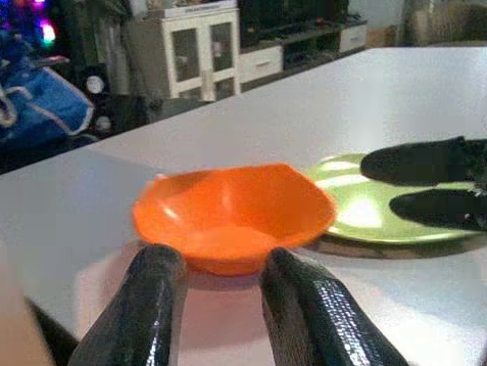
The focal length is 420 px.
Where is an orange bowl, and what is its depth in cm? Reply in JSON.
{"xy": [224, 217], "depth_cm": 44.1}
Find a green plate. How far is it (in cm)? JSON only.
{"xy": [367, 219], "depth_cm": 41.9}
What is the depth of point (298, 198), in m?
0.405
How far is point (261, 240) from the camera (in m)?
0.408
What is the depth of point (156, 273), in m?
0.082
